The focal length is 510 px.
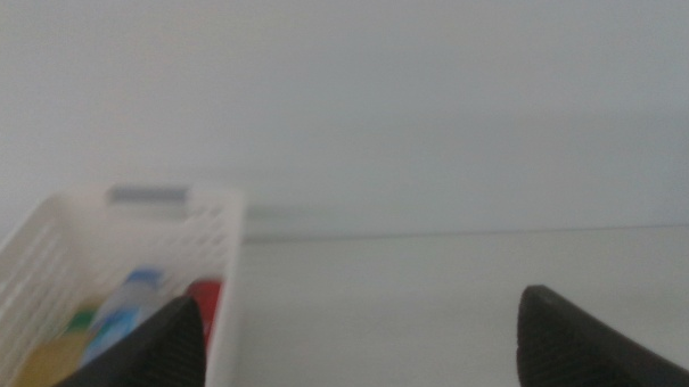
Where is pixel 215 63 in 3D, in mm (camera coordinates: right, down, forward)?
(-133, -135, 540)

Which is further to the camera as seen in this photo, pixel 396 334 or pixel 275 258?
pixel 275 258

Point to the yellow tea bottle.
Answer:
(48, 360)

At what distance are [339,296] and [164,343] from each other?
505 millimetres

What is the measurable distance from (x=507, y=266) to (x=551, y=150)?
6.11 inches

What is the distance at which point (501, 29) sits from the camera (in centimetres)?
55.1

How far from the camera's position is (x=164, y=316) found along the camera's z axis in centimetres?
10.3

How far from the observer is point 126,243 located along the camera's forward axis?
52.1 cm

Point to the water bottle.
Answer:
(123, 315)

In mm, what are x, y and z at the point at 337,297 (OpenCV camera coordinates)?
(-8, 119, 588)

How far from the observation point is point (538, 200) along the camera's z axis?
684mm

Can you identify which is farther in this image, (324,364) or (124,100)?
(124,100)

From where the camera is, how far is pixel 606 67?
0.588 meters

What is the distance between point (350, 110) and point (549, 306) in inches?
19.62

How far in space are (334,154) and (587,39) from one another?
1.010 feet

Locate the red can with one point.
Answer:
(206, 299)

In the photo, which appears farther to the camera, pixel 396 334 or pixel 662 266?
pixel 662 266

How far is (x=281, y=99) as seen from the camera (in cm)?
56.9

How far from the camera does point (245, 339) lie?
53.2 centimetres

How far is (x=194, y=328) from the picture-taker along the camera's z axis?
108mm
